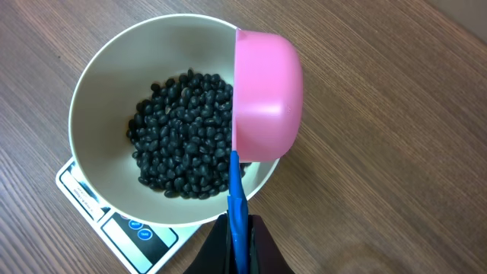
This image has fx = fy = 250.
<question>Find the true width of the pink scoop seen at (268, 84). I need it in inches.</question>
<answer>1.4 in</answer>
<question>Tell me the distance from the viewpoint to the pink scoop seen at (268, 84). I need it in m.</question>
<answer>0.126 m</answer>
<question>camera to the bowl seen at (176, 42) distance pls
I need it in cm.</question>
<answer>22.3 cm</answer>
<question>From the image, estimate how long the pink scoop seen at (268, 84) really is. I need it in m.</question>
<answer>0.071 m</answer>
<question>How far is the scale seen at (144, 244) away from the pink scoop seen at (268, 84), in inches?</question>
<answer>8.4 in</answer>
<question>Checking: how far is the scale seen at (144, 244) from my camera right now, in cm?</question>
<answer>24.7 cm</answer>
